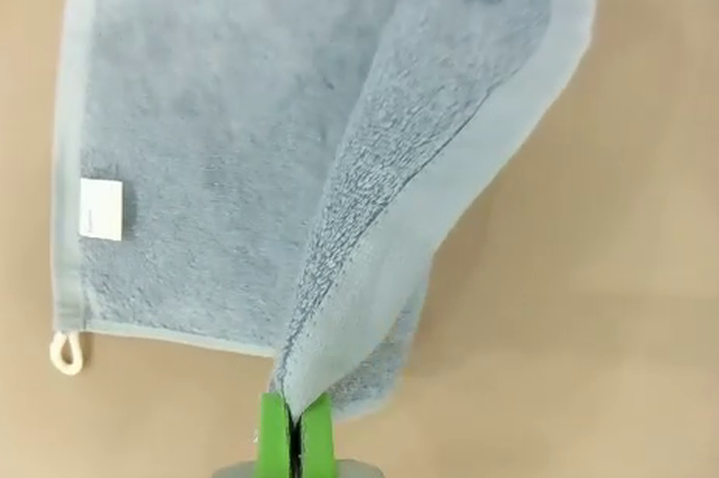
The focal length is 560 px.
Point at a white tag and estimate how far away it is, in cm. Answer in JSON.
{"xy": [104, 207], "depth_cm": 28.6}
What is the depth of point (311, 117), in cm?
25.4
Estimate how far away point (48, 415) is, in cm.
33.5
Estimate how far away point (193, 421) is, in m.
0.310
